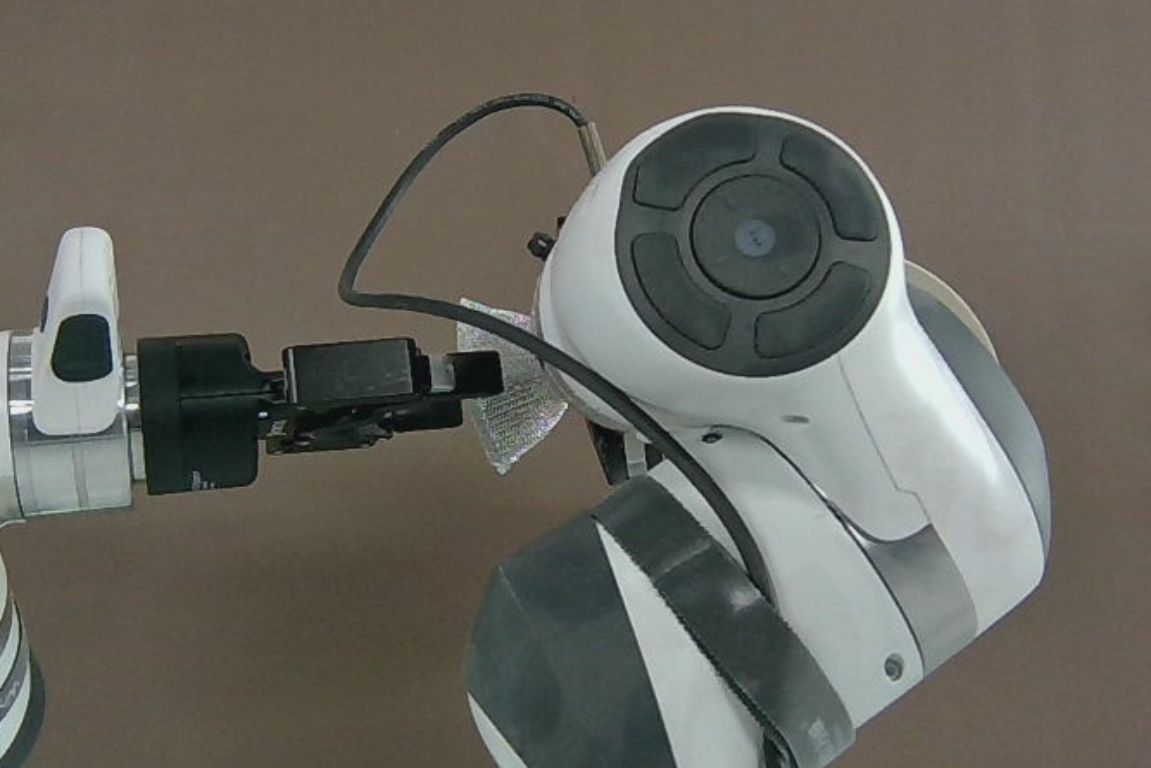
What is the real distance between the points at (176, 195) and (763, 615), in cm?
68.4
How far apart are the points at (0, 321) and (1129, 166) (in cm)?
83.4
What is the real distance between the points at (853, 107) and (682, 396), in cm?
63.3
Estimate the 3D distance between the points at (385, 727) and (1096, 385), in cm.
56.2
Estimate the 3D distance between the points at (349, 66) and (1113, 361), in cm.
60.0
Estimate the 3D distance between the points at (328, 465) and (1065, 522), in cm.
52.9
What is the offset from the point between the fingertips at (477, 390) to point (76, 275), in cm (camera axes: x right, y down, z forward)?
-16.0, -5.2, -11.3
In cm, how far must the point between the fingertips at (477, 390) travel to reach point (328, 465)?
27.7
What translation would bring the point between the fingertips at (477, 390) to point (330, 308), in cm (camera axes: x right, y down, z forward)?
-12.5, -5.3, 25.6
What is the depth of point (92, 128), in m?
0.878
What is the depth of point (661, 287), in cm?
28.8
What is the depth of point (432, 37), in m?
0.887
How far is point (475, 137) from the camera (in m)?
0.878
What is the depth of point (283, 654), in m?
0.838
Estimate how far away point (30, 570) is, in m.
0.839
